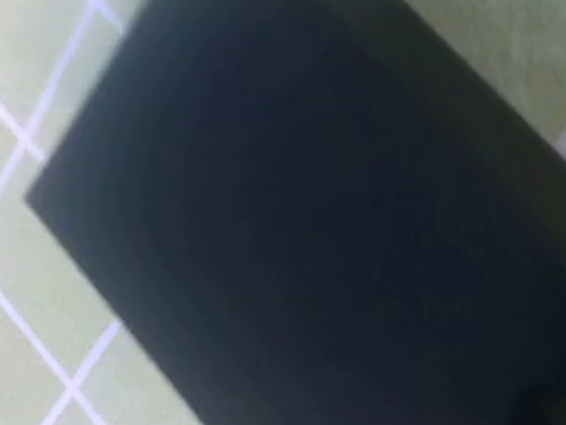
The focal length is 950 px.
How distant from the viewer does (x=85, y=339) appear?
0.222 metres

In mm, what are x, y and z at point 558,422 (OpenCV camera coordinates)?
(30, 23, 105)

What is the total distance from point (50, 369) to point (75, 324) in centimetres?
1.6

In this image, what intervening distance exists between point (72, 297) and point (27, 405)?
0.035 metres

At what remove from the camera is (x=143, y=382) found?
0.214 meters

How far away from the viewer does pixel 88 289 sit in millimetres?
220

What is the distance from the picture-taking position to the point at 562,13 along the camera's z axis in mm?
164

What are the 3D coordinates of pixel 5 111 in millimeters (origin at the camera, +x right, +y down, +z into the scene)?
(-66, -24, 227)

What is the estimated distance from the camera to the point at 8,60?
0.736ft

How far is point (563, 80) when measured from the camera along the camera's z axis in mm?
164

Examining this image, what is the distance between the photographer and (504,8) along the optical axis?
16.9cm

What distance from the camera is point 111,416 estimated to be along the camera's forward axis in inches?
8.69

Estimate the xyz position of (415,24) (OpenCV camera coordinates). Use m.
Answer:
(0.023, -0.033, 0.174)

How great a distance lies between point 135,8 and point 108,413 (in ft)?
0.306

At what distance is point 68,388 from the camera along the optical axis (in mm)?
228

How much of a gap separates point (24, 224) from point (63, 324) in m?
0.026
